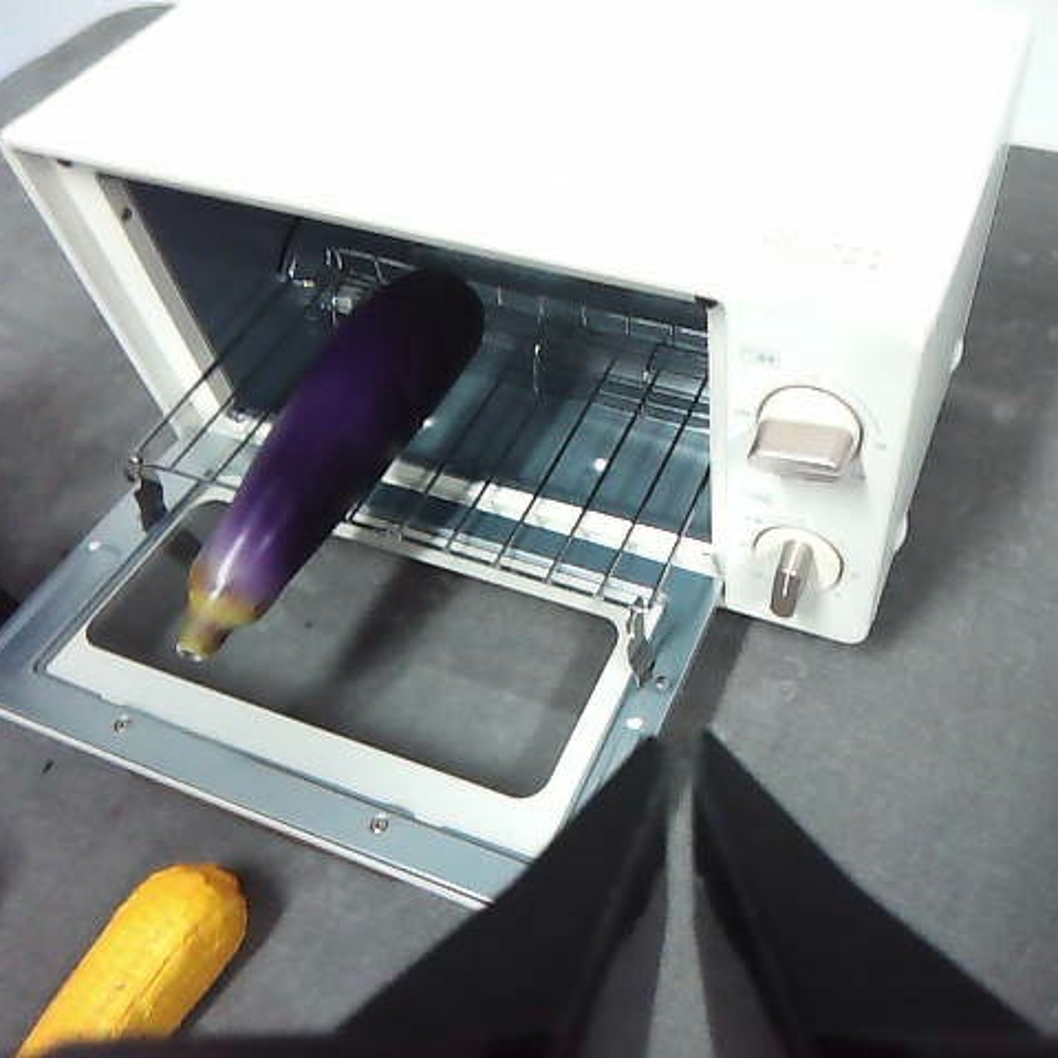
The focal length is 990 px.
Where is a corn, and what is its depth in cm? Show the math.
Location: (139, 959)
Endpoints: (96, 943), (190, 1012)
Size in pixels = sqrt((190 - 96)**2 + (1012 - 943)**2) = 117 px
Physical size ~ 4.1 cm
Depth = focal length * physical size / size in pixels = 990 * 4.1 / 117 = 34.7 cm
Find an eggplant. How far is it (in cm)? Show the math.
Location: (329, 452)
Endpoints: (269, 427), (363, 497)
Size in pixels = sqrt((363 - 269)**2 + (497 - 427)**2) = 117 px
Physical size ~ 4.8 cm
Depth = focal length * physical size / size in pixels = 990 * 4.8 / 117 = 40.6 cm
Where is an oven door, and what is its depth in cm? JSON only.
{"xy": [285, 706], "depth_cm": 45.2}
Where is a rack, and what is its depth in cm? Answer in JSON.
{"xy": [549, 452], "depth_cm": 52.5}
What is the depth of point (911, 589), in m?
0.48
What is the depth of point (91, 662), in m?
0.45
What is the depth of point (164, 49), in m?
0.42
